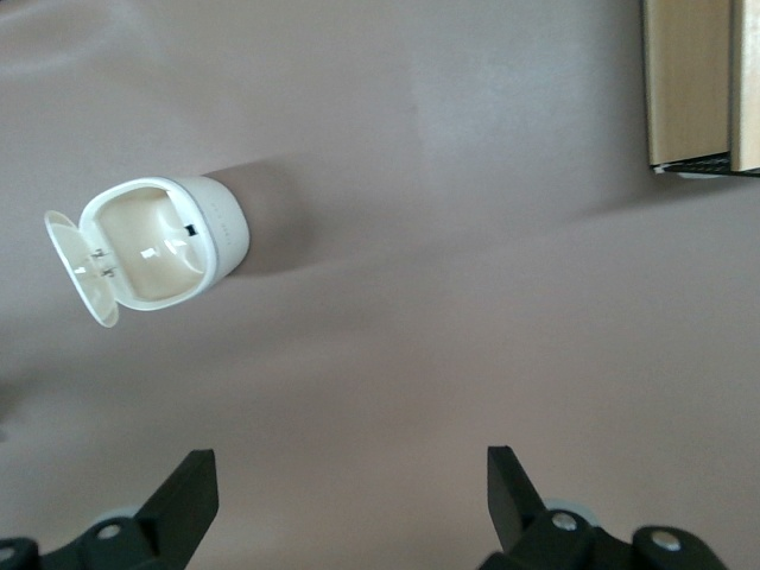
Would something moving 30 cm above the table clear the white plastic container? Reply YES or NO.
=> YES.
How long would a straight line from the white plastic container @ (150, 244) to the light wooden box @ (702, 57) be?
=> I'd say 63.4 cm.
